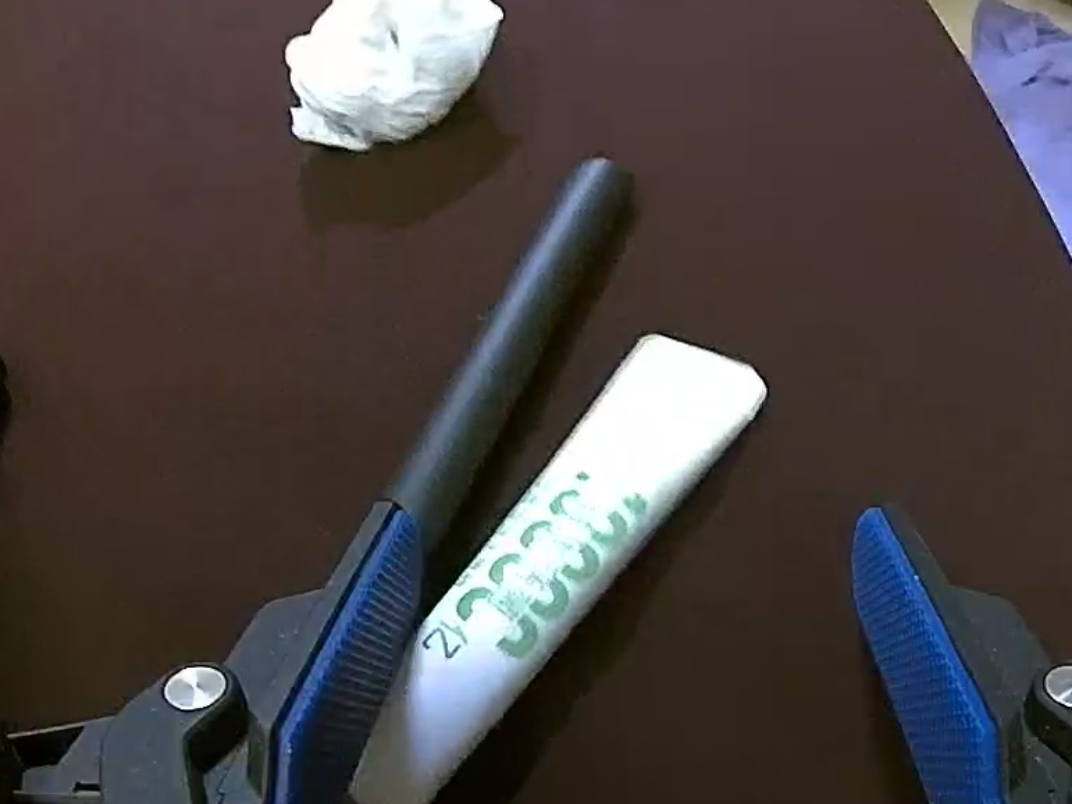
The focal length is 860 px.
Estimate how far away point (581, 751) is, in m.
0.111
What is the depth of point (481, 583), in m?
0.115
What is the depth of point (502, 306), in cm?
15.6
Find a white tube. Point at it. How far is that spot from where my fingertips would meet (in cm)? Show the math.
Where the fingertips would meet: pixel (649, 546), depth ≈ 12.9 cm
White tube: pixel (672, 408), depth ≈ 14.2 cm
Ahead = object depth − fingertip depth = 14.2 − 12.9 = 1.3 cm
Right of the fingertips ≈ 0.4 cm
Down from the fingertips ≈ -2.0 cm
Distance = √(ahead² + right² + down²) = √(1.3² + 0.4² + (-2.0)²) = 2.4 cm
